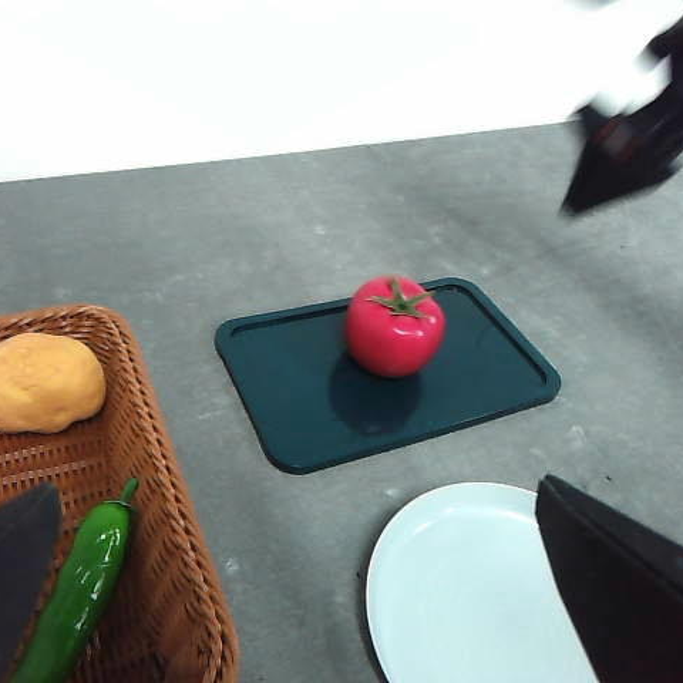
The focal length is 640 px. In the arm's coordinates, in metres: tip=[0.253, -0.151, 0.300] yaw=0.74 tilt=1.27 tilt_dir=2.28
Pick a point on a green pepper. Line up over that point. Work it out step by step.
Green pepper: pixel (84, 584)
Spot straight below the gripper: below the picture
Offset right in the picture ≈ -0.094 m
Offset up in the picture ≈ 0.113 m
Picture right, in the arm's axes = (cos(yaw), sin(yaw)) = (cos(0.74), sin(0.74)) = (0.738, 0.674)
Picture up, in the arm's axes = (-sin(yaw), cos(yaw)) = (-0.674, 0.738)
Move = offset right × picture right + offset up × picture up = -0.094 × (0.738, 0.674) + 0.113 × (-0.674, 0.738) = (-0.146, 0.020) m
Target = tip + move = (0.253, -0.151) + (-0.146, 0.020) = (0.107, -0.131) m
Length of the move = √((-0.146)² + 0.020²) = 0.147 m
Already lined up (within 0.02 m)? 0.147 ≥ 0.02, so no
